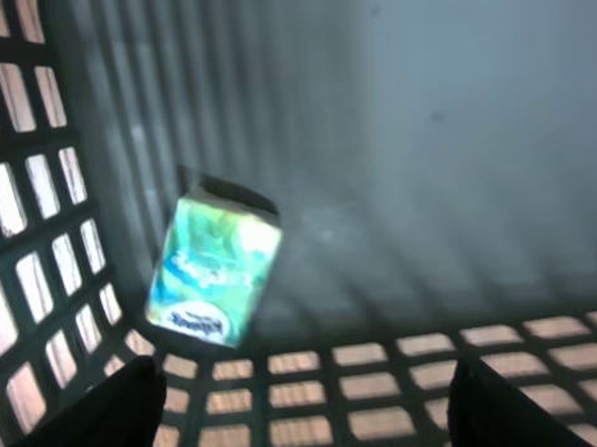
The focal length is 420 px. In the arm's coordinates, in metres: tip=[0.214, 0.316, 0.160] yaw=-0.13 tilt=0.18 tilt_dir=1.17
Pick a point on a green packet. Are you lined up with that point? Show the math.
Green packet: at (222, 242)
Going straight down, the gripper lands at: (272, 236)
Offset right in the image ~ -0.025 m
Offset up in the image ~ -0.003 m
Image right, in the arm's axes = (cos(yaw), sin(yaw)) = (cos(-0.13), sin(-0.13)) = (0.992, -0.130)
Image up, in the arm's axes = (-sin(yaw), cos(yaw)) = (0.130, 0.992)
Move = offset right * image right + offset up * image up = -0.025 * (0.992, -0.130) + (-0.003) * (0.130, 0.992) = (-0.025, 0.000) m
Target = tip + move = (0.214, 0.316) + (-0.025, 0.000) = (0.189, 0.316) m
Length of the move = sqrt((-0.025)**2 + 0.000**2) = 0.025 m
Lined up (within 0.02 m)? 0.025 >= 0.02, so no
